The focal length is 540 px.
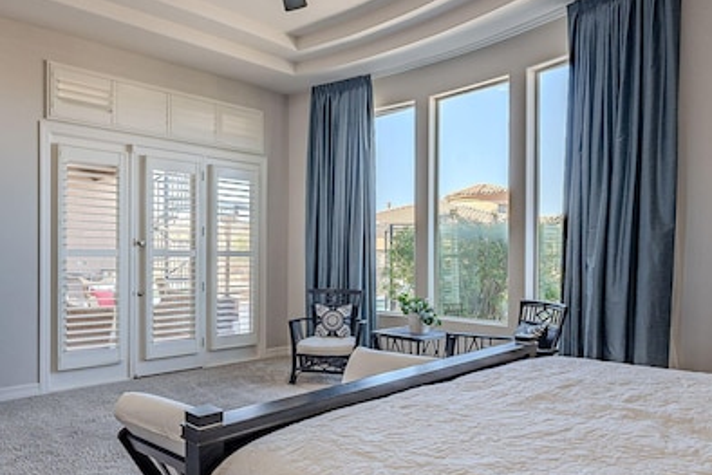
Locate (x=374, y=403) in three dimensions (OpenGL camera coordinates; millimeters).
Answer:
(56, -558, -1817)

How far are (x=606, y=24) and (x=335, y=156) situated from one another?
111 inches

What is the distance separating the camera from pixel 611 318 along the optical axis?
393cm

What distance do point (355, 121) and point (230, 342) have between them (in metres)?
2.73

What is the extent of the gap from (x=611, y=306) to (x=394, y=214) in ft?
8.08

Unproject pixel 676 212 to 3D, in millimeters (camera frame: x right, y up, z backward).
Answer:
(2041, 151, -3821)

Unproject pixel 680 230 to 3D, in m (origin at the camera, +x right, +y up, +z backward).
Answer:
(2.06, 0.03, -3.82)

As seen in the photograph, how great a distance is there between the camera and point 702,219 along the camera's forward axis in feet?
12.2

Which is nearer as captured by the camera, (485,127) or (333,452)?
(333,452)

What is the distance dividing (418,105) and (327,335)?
2.47m

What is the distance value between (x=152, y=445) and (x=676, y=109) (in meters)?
3.73

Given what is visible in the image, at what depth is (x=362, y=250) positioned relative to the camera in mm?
5821

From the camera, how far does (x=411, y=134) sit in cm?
581

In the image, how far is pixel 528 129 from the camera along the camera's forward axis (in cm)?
486

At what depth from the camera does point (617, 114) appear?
402cm

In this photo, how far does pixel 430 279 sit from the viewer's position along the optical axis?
18.0 ft

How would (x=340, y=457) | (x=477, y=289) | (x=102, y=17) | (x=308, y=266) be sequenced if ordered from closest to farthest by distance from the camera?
(x=340, y=457) < (x=102, y=17) < (x=477, y=289) < (x=308, y=266)

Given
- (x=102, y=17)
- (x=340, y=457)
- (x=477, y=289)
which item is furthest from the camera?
(x=477, y=289)

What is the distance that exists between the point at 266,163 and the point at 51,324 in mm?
2958

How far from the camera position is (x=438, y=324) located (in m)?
5.17

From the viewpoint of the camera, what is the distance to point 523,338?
9.82ft

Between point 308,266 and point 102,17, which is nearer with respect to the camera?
point 102,17

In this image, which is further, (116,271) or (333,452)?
(116,271)
